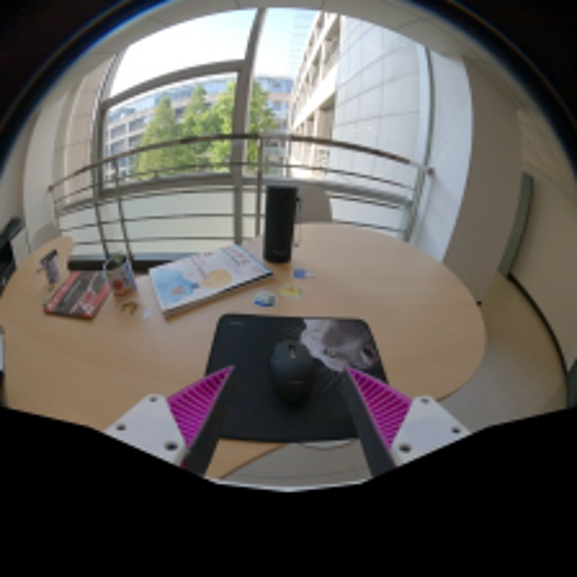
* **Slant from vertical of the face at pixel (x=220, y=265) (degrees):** 89°
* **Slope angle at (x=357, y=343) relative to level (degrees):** 1°
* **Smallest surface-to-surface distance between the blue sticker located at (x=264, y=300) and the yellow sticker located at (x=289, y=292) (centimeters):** 2 cm
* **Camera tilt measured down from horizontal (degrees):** 36°
